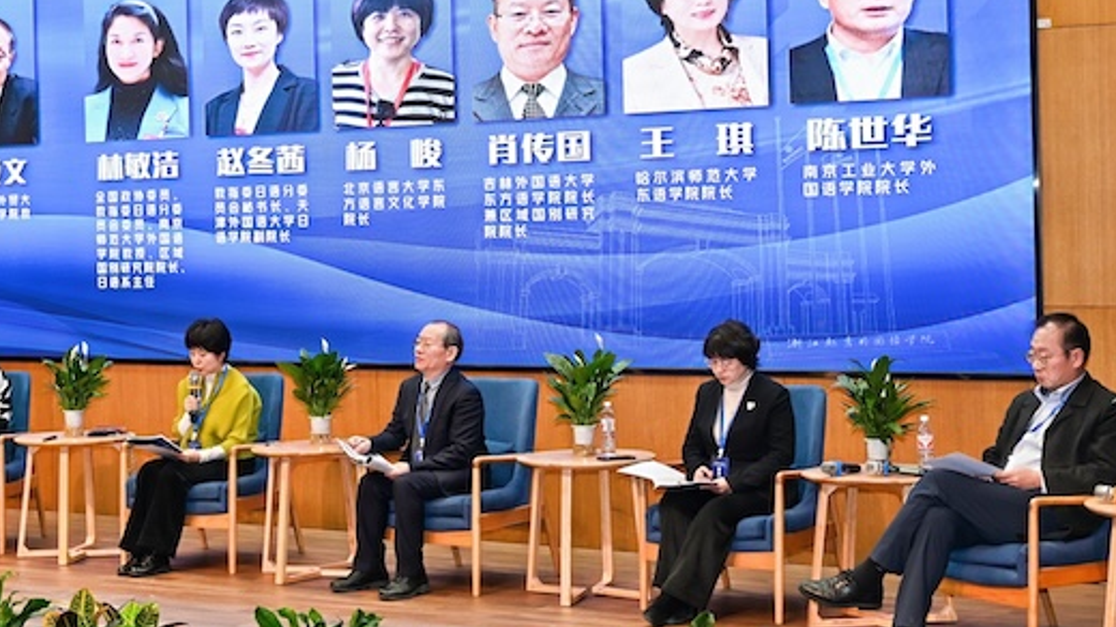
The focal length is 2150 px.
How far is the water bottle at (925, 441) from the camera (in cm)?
832.4
